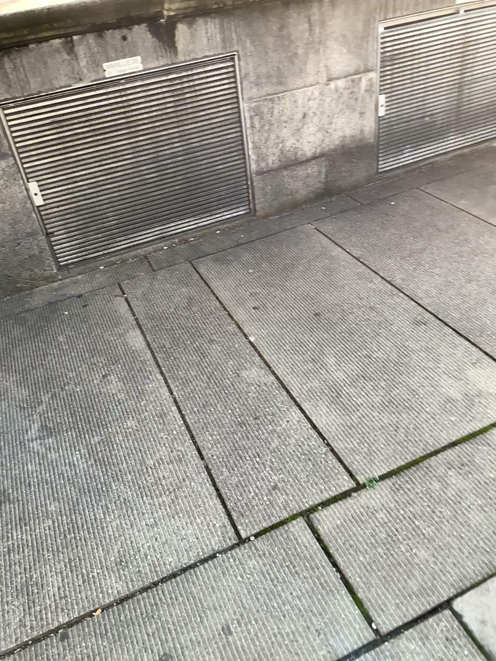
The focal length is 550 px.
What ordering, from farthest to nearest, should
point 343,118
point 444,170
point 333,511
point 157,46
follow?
point 444,170
point 343,118
point 157,46
point 333,511

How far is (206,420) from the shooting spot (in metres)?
1.99

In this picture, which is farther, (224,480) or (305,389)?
(305,389)

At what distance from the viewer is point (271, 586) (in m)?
1.47

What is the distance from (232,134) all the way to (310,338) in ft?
4.28

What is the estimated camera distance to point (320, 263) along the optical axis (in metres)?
2.80

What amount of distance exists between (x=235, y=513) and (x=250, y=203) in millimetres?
1998

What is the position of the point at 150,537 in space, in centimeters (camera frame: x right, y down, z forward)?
(-29, 64, 164)

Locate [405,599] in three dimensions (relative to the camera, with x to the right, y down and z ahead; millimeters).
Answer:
(405, 704, 1394)

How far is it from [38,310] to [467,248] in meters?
2.18

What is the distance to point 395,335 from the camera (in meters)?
2.24

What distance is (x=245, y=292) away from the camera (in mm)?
2660

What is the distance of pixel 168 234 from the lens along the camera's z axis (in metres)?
3.09

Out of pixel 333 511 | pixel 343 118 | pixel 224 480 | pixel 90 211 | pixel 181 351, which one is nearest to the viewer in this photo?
pixel 333 511

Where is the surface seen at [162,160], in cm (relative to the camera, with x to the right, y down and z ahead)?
(-44, -86, 289)

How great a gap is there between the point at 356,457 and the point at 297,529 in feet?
1.06

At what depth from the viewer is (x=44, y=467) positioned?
1.91 m

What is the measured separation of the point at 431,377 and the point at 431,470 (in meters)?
0.44

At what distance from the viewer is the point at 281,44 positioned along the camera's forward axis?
2797 millimetres

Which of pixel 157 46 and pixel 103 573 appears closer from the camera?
pixel 103 573

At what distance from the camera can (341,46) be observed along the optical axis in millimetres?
2912

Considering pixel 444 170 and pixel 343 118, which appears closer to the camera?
pixel 343 118

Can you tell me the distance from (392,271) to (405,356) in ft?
2.13
